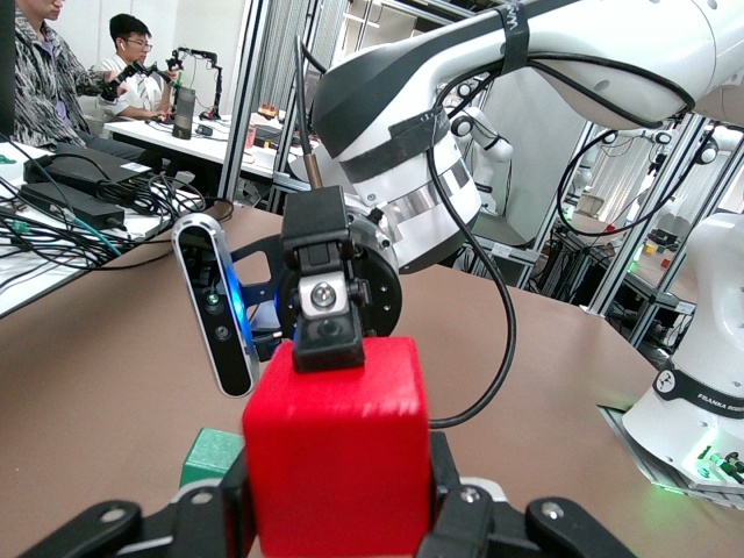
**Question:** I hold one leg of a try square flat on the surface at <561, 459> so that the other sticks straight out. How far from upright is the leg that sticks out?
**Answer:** ~0 degrees.

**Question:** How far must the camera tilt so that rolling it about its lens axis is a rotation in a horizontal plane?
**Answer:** ~70 degrees.

